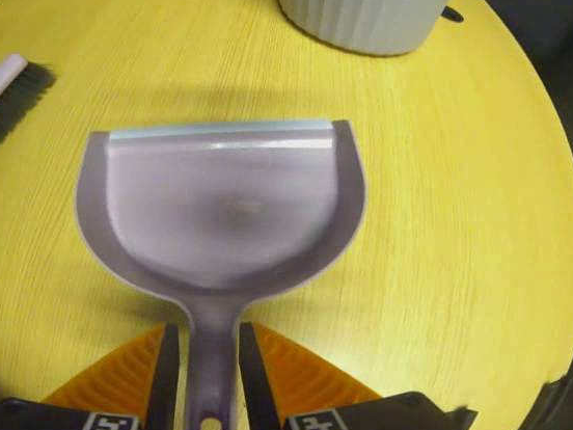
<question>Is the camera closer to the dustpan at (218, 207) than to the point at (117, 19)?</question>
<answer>yes</answer>
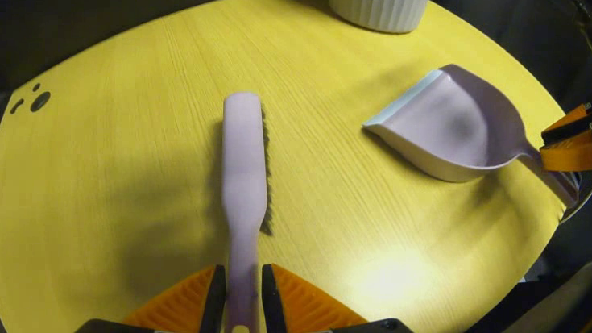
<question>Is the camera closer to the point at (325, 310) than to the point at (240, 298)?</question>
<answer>yes</answer>
